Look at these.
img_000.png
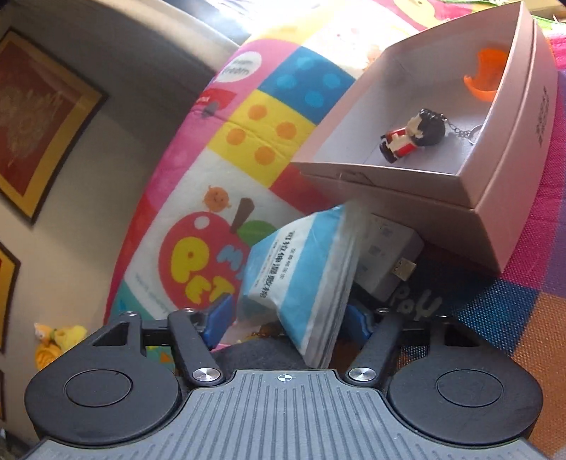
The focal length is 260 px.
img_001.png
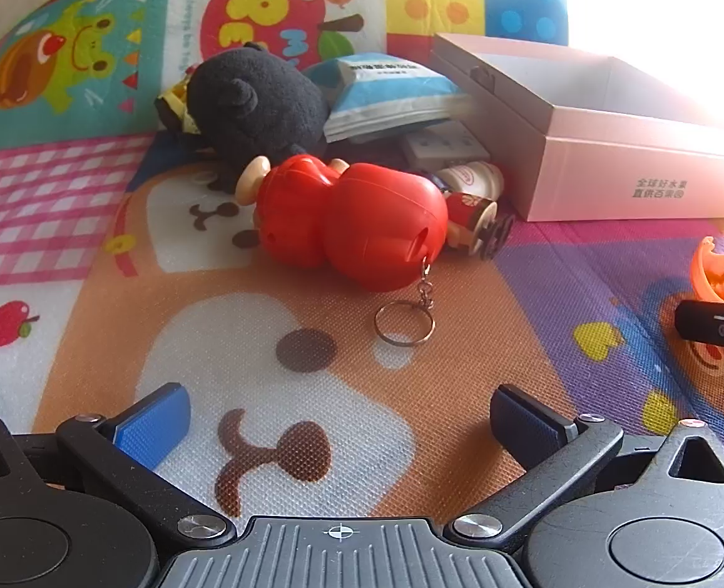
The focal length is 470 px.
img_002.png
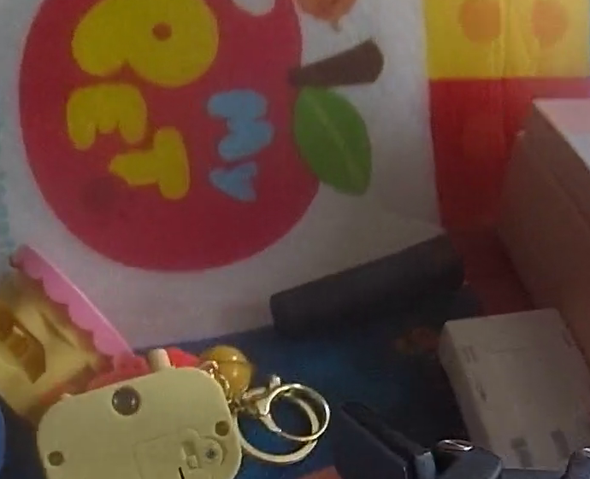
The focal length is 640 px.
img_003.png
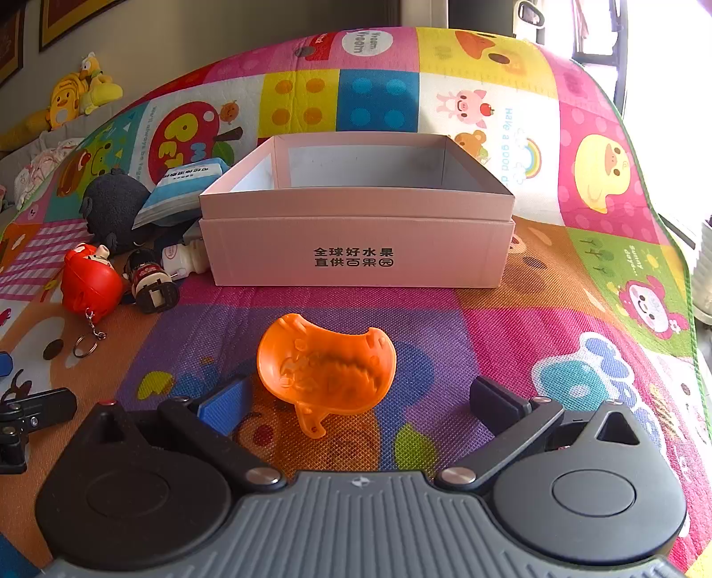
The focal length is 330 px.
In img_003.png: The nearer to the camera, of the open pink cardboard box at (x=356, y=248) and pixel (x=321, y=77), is the open pink cardboard box at (x=356, y=248).
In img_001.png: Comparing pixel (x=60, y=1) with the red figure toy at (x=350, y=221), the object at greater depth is pixel (x=60, y=1).
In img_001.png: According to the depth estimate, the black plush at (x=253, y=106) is 217 mm from the camera.
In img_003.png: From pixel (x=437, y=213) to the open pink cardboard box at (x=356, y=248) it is 52 mm.
